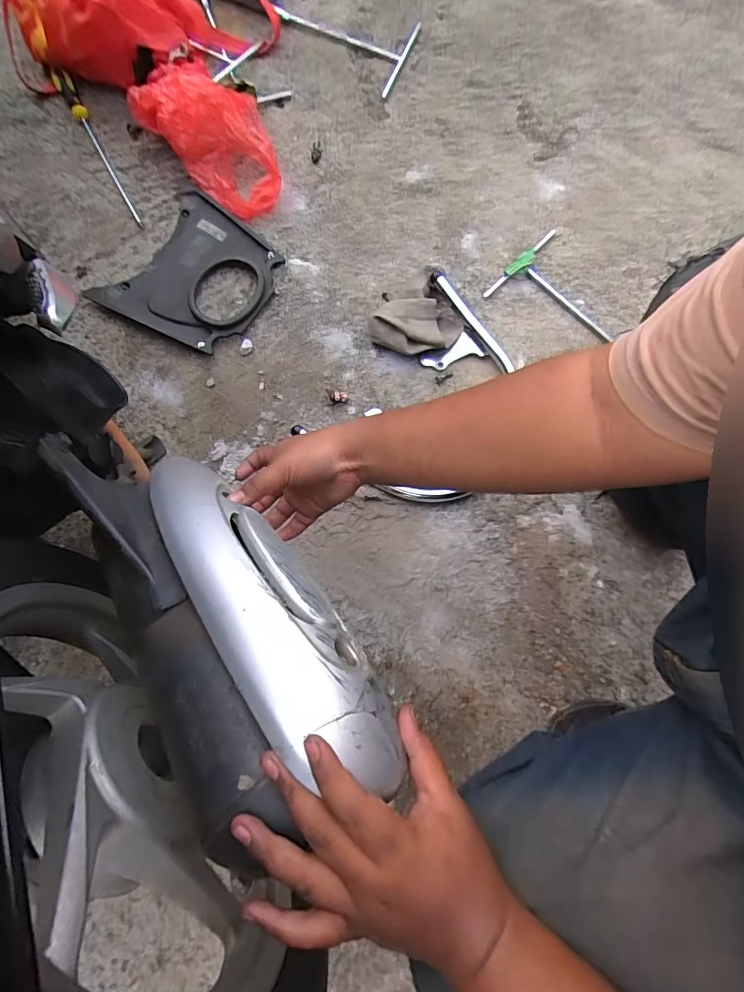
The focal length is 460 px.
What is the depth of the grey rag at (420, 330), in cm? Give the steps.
Edges: (369, 331), (461, 326)
Physical size ~ 15.1 cm
Size in pixels = sqrt((461 - 369)**2 + (331 - 326)**2) = 92 px
Depth = focal length * physical size / size in pixels = 460 * 15.1 / 92 = 75.5 cm
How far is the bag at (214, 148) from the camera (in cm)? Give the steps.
Edges: (154, 70), (280, 197)
Physical size ~ 30.4 cm
Size in pixels = sqrt((280 - 154)**2 + (197 - 70)**2) = 179 px
Depth = focal length * physical size / size in pixels = 460 * 30.4 / 179 = 78.1 cm
